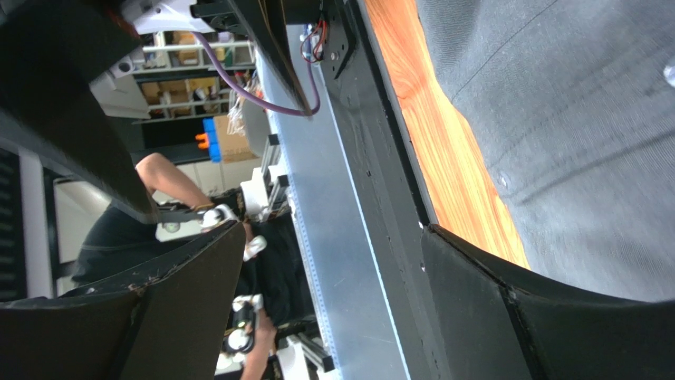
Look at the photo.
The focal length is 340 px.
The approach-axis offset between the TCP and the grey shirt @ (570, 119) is 3.2 centimeters.
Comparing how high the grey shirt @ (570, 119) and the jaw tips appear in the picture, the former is higher.
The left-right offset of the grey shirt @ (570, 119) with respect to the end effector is 10.1 centimeters right.
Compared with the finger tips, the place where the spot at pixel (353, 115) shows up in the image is higher.
